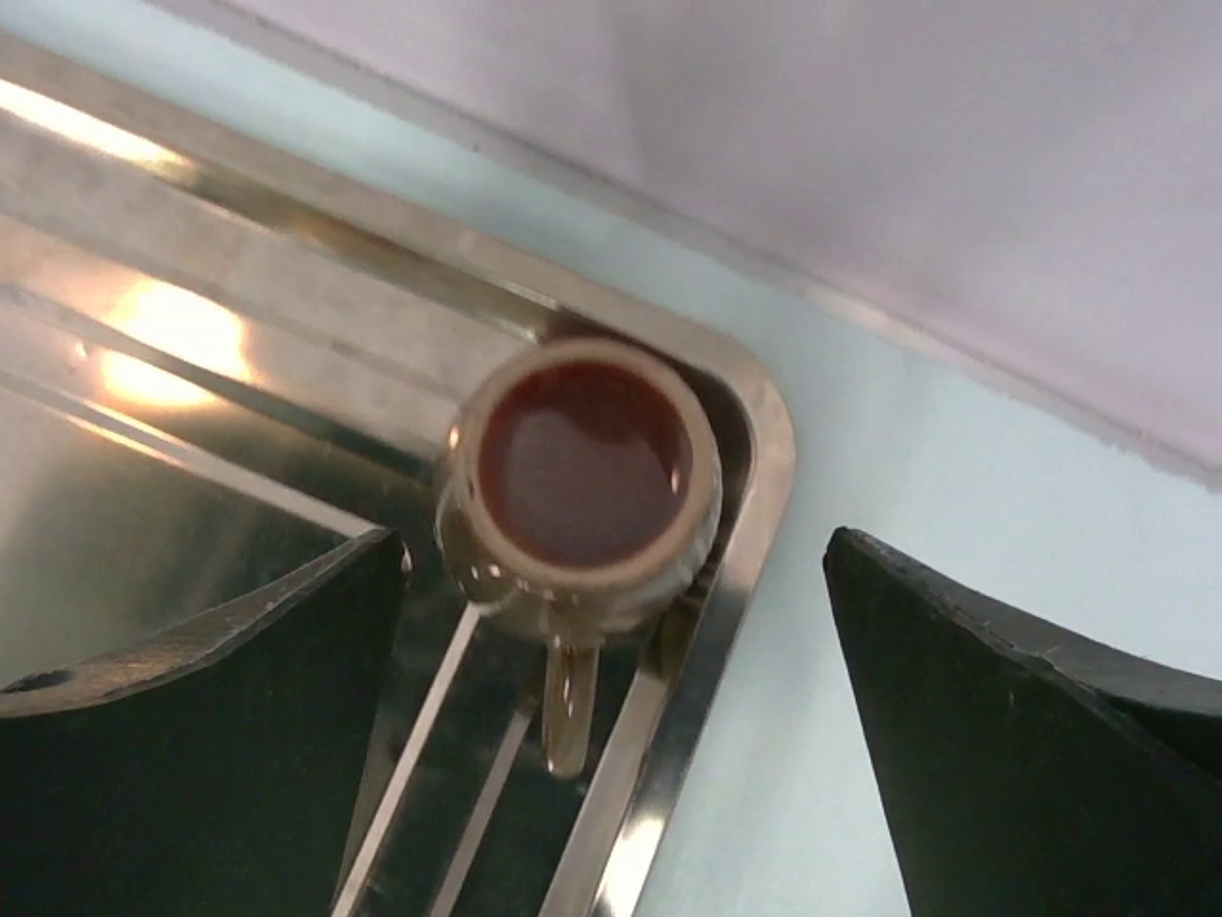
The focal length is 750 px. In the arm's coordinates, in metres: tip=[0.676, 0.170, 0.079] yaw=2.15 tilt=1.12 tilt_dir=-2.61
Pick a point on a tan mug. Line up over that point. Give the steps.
Tan mug: at (579, 476)
Going straight down, the gripper lands at: (613, 548)
Offset right in the picture ≈ -0.007 m
Offset up in the picture ≈ 0.008 m
Picture right, in the arm's axes = (cos(yaw), sin(yaw)) = (cos(2.15), sin(2.15)) = (-0.547, 0.837)
Picture up, in the arm's axes = (-sin(yaw), cos(yaw)) = (-0.837, -0.547)
Move = offset right * picture right + offset up * picture up = -0.007 * (-0.547, 0.837) + 0.008 * (-0.837, -0.547) = (-0.003, -0.010) m
New position = tip + move = (0.676, 0.170) + (-0.003, -0.010) = (0.673, 0.160) m
Length of the move = sqrt((-0.003)^2 + (-0.010)^2) = 0.010 m
Lined up before the move (within 0.02 m)? 0.010 < 0.02, so yes
